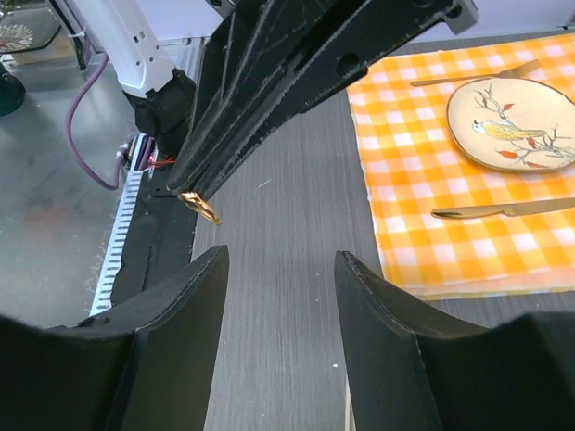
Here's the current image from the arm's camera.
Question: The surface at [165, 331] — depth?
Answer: 0.075 m

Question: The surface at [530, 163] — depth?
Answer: 0.517 m

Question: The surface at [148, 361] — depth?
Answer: 0.066 m

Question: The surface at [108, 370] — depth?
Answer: 0.052 m

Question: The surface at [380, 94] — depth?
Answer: 0.630 m

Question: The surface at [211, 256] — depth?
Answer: 0.135 m

